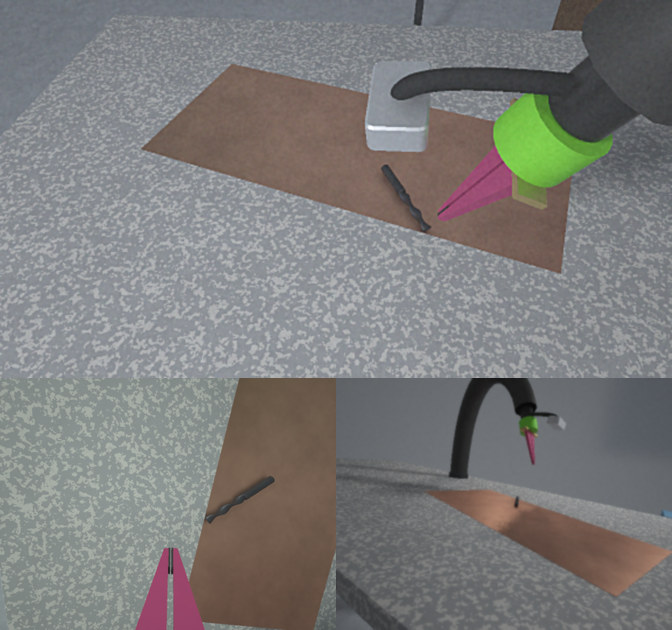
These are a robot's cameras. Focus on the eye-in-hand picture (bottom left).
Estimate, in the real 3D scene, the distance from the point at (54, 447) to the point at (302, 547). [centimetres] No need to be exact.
38 cm.
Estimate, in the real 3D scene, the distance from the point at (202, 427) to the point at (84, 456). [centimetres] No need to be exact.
15 cm.
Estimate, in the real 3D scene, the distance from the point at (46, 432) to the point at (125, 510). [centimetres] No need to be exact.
13 cm.
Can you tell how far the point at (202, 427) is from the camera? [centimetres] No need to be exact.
24 cm.
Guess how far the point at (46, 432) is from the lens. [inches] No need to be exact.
8 in.
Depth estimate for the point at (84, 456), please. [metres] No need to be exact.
0.21 m.
